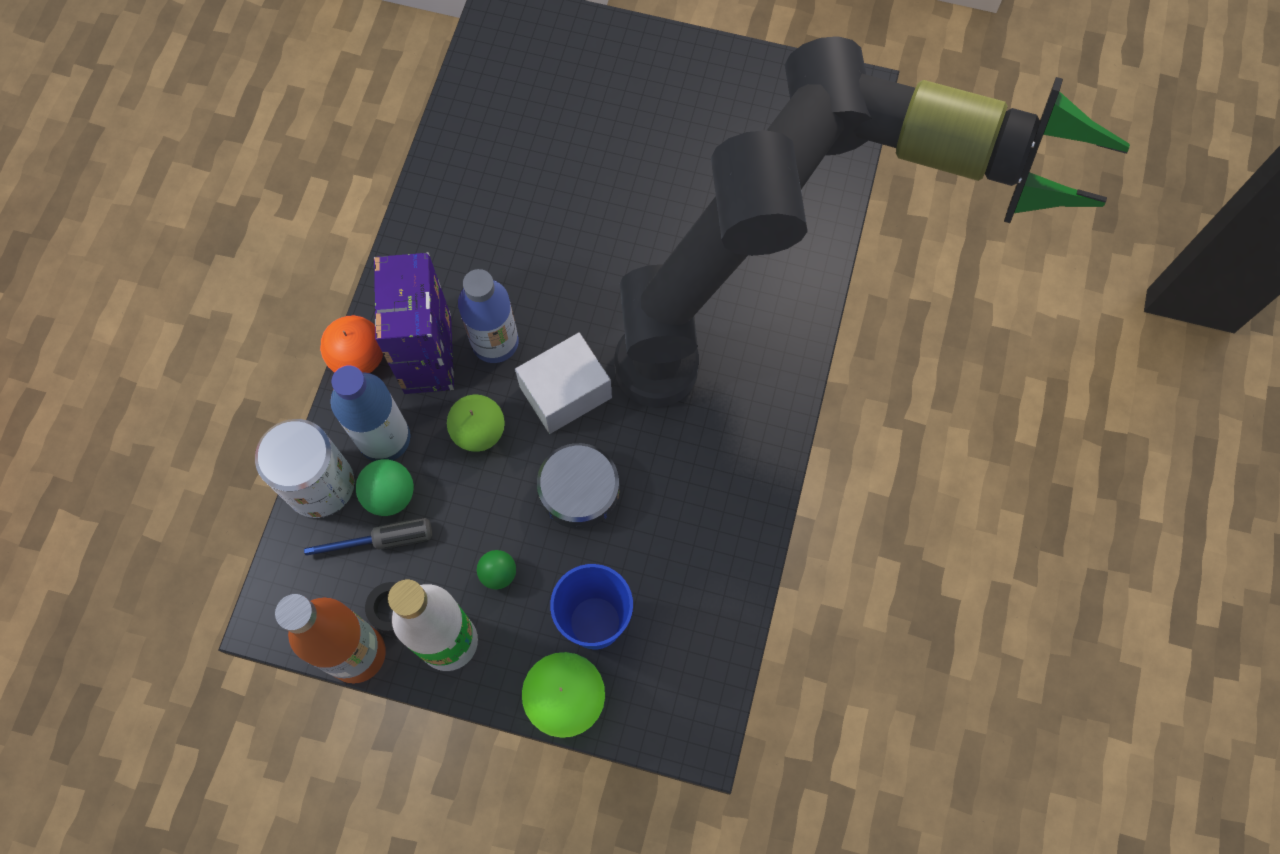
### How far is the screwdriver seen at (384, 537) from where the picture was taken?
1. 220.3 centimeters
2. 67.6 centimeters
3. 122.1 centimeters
3

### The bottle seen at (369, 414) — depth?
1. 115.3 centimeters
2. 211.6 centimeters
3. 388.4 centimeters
1

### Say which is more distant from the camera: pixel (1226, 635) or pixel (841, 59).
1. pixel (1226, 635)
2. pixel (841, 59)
1

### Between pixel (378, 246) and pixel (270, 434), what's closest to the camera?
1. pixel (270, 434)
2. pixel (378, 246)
1

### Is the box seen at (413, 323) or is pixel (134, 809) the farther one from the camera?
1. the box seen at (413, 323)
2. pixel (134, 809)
2

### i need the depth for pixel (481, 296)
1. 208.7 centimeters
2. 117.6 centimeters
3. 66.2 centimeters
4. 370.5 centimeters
2

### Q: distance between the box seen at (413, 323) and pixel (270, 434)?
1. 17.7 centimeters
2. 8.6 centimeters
1

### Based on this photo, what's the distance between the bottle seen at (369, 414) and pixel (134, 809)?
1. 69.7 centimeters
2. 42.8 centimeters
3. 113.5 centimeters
3

